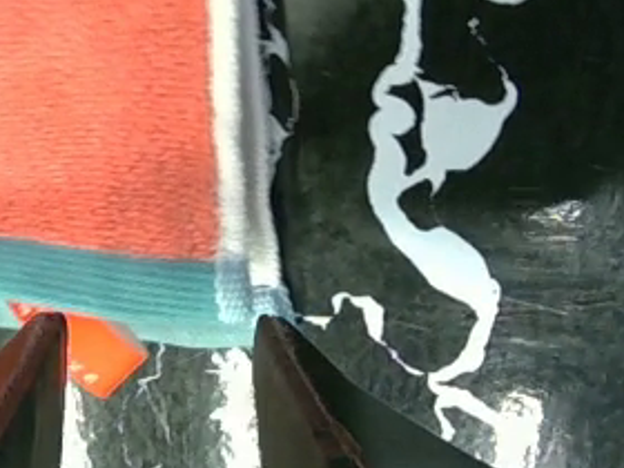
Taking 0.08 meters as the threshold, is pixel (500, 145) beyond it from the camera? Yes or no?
yes
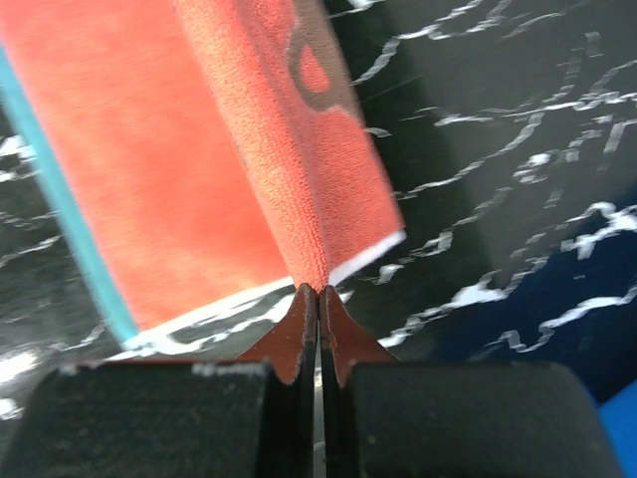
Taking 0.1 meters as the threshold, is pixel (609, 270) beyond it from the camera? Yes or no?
yes
